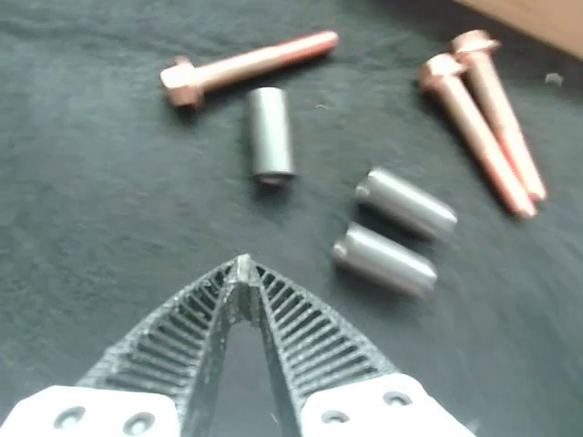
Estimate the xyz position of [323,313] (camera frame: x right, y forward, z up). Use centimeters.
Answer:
(1.1, 10.8, -2.7)

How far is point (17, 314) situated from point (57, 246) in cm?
2.5

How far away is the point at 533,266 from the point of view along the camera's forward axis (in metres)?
0.178

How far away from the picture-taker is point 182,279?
0.491ft

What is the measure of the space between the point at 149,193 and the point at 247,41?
0.239 feet

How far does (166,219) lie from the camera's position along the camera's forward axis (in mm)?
152

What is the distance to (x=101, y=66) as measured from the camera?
0.155m

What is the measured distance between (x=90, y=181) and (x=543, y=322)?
189mm

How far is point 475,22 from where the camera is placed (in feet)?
0.632

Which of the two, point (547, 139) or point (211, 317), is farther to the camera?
point (547, 139)

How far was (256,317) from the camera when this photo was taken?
0.124 m

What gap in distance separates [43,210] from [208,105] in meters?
0.071

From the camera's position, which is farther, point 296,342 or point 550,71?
point 550,71

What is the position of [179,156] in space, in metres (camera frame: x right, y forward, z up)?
(-0.039, 0.157, 0.021)

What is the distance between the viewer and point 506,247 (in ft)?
0.582

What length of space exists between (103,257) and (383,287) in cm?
10.5

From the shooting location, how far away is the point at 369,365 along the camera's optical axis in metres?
0.091

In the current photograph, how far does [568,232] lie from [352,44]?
0.416 ft

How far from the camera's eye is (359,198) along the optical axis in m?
0.166

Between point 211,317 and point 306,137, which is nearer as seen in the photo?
point 211,317

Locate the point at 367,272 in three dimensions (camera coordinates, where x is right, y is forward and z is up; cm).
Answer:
(3.2, 15.6, -2.3)
